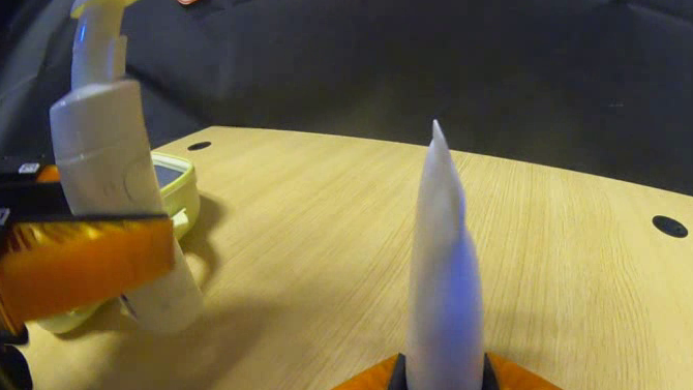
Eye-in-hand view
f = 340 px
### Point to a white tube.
(443, 299)

